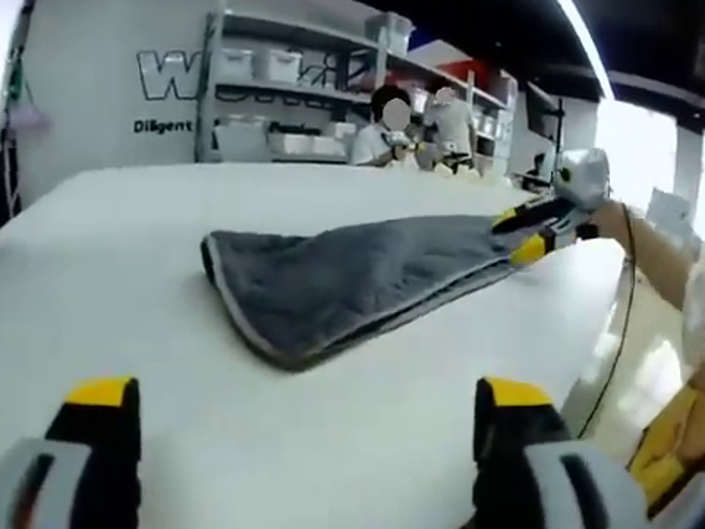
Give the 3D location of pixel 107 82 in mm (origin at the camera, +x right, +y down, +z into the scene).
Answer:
(-1954, -1450, 1561)

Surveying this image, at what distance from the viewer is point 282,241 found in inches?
11.40

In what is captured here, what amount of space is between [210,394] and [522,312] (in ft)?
0.92

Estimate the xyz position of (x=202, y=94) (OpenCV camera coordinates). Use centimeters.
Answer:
(-126.0, -145.1, 211.8)

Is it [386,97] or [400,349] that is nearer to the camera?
[400,349]

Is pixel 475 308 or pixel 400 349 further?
pixel 475 308

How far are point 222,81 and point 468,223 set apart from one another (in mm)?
2080

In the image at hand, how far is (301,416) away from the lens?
0.481ft

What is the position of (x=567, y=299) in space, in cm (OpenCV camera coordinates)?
(26.8, 4.8, 31.1)

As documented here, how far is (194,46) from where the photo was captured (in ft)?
6.22

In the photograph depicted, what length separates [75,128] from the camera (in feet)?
4.99

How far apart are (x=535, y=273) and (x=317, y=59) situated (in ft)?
10.25

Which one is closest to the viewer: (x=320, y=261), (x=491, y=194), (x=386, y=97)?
(x=320, y=261)

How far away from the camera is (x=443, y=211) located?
0.65 metres

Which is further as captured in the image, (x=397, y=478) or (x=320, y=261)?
(x=320, y=261)

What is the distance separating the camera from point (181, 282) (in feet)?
0.82

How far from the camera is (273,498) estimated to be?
0.326 ft

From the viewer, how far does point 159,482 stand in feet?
0.29

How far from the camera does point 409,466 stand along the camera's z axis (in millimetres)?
124

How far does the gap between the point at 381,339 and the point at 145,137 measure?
274.4cm

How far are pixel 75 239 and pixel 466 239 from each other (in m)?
0.54

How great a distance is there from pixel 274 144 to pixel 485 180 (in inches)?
69.49

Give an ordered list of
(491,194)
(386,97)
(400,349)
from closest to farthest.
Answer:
(400,349) → (491,194) → (386,97)
